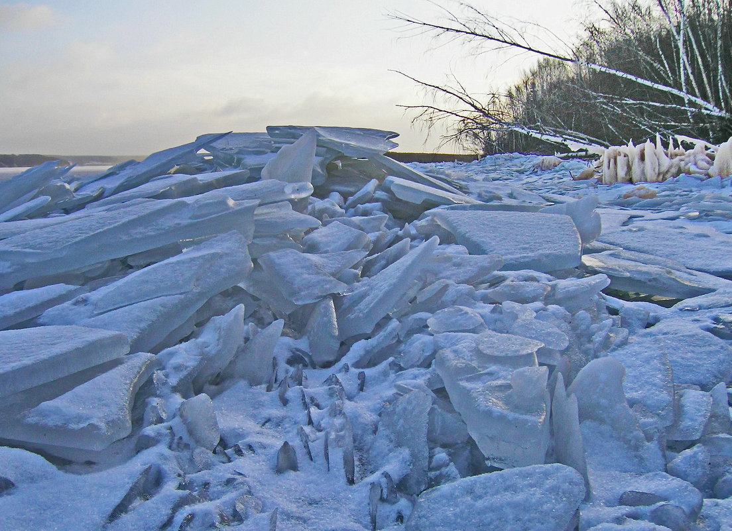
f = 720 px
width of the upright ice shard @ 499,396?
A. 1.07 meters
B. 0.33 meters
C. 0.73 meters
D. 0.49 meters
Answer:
B
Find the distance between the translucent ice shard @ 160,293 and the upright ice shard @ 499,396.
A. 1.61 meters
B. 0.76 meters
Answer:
A
